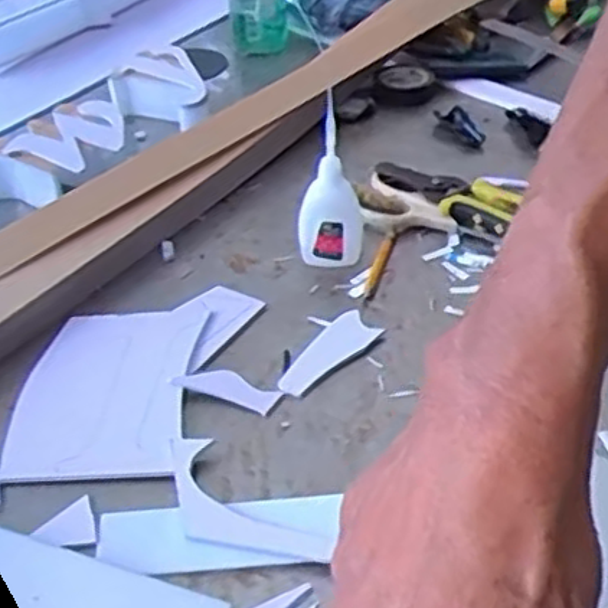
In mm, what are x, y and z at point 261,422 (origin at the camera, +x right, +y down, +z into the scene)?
(-25, 69, 491)

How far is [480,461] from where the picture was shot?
9.24 inches

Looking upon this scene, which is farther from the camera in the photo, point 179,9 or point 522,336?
point 179,9

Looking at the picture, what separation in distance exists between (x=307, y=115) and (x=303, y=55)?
22.9cm

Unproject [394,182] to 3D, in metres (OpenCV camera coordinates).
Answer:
(0.072, -0.097, 0.685)

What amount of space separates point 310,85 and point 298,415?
370 millimetres

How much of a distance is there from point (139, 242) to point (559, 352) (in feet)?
1.408

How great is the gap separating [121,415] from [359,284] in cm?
19.5

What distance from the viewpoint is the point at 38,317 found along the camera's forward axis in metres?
0.553

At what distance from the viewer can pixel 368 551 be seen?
0.878ft

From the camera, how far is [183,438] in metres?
0.469

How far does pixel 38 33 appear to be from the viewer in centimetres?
91.6

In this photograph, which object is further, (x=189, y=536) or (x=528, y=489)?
(x=189, y=536)

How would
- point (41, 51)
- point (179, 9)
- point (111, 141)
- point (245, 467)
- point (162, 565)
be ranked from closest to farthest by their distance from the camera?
point (162, 565)
point (245, 467)
point (111, 141)
point (41, 51)
point (179, 9)

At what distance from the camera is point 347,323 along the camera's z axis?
0.554m

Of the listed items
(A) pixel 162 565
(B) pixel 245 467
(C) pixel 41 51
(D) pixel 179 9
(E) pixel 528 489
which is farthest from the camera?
(D) pixel 179 9

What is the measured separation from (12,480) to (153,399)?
0.091 meters

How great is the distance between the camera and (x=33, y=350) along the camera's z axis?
558mm

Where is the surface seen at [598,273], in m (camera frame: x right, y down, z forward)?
(0.082, -0.009, 0.243)

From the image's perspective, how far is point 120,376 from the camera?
0.515 meters

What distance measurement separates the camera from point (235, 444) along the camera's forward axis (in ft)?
1.568

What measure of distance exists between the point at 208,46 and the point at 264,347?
0.535m

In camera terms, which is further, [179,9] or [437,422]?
[179,9]
